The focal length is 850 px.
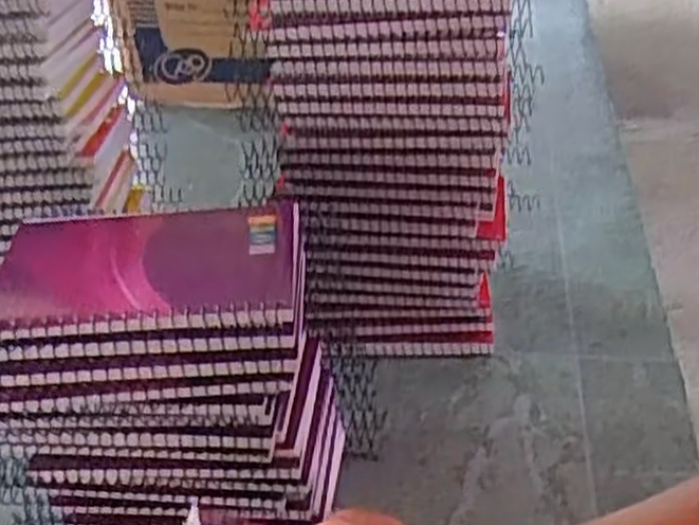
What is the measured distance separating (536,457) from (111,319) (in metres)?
0.273

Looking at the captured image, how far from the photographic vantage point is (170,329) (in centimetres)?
34.4

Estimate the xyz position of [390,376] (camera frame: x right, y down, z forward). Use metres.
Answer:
(0.027, 0.074, 0.556)

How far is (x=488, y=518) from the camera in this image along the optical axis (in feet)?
1.532

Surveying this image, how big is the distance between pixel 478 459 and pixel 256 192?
0.689ft

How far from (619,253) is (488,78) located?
0.821 feet

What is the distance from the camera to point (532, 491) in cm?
47.9

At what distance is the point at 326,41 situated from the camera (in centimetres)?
46.4

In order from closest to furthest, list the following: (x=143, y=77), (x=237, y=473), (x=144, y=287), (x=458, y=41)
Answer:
(x=144, y=287) < (x=237, y=473) < (x=458, y=41) < (x=143, y=77)

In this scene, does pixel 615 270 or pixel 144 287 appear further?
pixel 615 270

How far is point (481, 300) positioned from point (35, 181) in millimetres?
288

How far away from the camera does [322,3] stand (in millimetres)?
455

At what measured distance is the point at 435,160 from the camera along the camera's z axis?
0.501 meters

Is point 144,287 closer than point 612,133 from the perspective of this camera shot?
Yes

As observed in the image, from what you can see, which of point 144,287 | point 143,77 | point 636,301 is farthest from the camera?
point 143,77

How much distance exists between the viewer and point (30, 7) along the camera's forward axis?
1.475ft

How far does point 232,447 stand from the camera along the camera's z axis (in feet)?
1.263

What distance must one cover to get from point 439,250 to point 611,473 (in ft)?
0.545

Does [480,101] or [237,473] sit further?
[480,101]

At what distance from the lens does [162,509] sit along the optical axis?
1.374ft

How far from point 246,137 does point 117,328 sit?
191 mm

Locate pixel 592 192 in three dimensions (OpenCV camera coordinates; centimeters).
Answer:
(21.1, -6.1, 73.5)

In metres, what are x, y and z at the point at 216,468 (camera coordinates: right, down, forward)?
(-0.062, 0.095, 0.395)
